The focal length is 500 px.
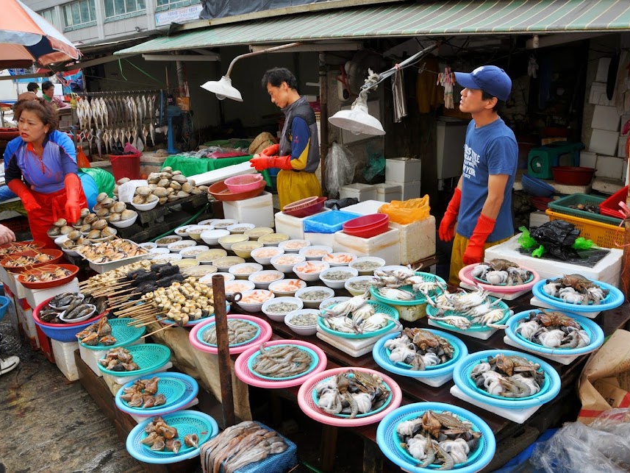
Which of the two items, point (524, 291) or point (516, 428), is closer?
point (516, 428)

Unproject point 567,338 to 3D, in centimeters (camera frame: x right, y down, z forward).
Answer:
(135, 54, 262)

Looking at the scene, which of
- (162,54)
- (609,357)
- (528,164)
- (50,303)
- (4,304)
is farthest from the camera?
(162,54)

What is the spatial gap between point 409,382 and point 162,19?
24.7 meters

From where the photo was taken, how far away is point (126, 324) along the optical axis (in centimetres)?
405

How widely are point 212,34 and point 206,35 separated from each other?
102mm

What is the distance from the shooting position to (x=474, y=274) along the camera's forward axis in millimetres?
3354

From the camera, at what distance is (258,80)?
13743 millimetres

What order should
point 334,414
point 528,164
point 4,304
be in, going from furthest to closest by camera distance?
point 528,164
point 4,304
point 334,414

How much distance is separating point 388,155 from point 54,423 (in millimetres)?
6452

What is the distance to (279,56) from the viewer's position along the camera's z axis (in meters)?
12.5

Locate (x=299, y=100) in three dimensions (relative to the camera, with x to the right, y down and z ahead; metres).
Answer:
(-0.17, -1.47, 5.38)

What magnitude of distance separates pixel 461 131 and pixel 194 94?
25.3 feet

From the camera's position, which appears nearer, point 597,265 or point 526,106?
point 597,265

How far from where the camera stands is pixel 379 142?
852cm

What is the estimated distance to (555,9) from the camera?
4515 millimetres

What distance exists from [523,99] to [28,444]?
8733 mm

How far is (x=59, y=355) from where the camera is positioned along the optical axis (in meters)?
4.63

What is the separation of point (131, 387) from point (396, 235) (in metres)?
2.41

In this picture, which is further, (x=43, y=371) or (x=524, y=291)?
(x=43, y=371)

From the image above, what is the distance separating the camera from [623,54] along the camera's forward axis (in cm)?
678

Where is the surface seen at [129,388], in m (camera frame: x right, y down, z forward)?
(-1.25, 1.03, 3.38)

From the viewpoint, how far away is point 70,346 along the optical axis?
14.7 ft
